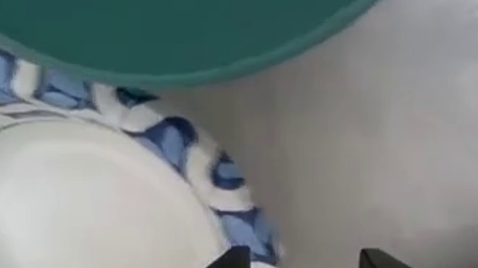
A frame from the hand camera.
**Which way should the camera pan to push the green bowl @ (134,7) further from the centre of the view, left or right?**
right

**After a horizontal flip of this frame, like a selfie preview, where would the green bowl @ (134,7) appear: left or right?**
right

